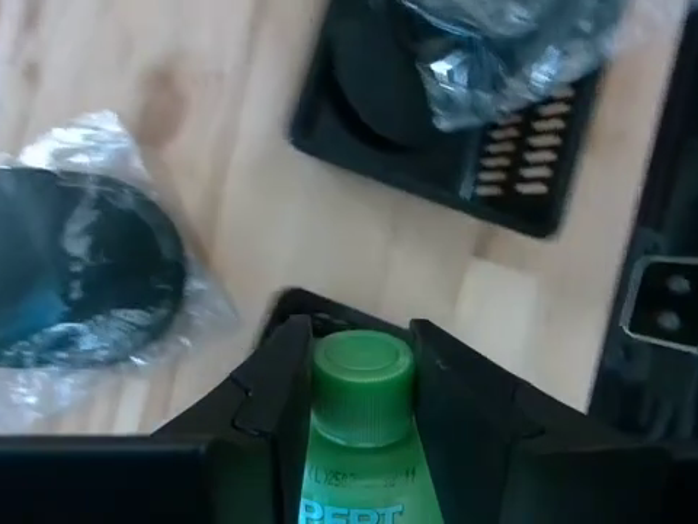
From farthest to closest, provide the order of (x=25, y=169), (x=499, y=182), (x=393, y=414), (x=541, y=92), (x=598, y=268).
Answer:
(x=598, y=268) → (x=499, y=182) → (x=541, y=92) → (x=25, y=169) → (x=393, y=414)

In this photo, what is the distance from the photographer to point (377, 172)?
166 mm

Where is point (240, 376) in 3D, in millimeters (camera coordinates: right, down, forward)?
(-18, 18, 75)

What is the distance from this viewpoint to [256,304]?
203mm

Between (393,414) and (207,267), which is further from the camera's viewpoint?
(207,267)

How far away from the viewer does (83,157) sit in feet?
0.581

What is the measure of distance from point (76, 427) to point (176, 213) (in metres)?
0.095

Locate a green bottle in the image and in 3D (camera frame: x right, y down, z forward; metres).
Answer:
[354, 435], at (0.001, 0.033, 0.091)

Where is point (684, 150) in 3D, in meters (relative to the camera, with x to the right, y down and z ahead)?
(0.188, -0.063, 0.278)

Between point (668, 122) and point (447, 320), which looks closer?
point (447, 320)

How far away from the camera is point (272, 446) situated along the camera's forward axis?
5.9 centimetres

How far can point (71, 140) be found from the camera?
6.91 inches

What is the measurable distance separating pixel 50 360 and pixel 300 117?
131 millimetres

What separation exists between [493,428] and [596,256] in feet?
0.758

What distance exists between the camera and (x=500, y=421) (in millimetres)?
64

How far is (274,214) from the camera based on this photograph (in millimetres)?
203

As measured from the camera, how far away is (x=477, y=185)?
22.5 cm

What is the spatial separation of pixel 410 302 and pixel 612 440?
0.553 ft
